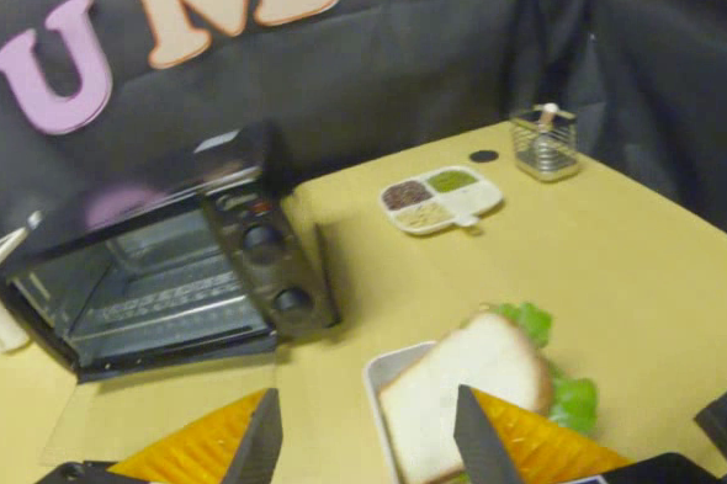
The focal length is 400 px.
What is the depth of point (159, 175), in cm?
36.1
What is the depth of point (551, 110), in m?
0.51
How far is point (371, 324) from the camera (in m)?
0.38
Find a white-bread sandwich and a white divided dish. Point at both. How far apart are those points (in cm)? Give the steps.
White-bread sandwich: pixel (484, 357), depth ≈ 20.2 cm
White divided dish: pixel (473, 200), depth ≈ 51.1 cm
Offset in the image plane ≈ 14.8 cm
Depth offset = 51.1 − 20.2 = 30.9 cm
Distance = √(offset in the image plane² + depth offset²) = √(14.8² + 30.9²) = 34.3 cm
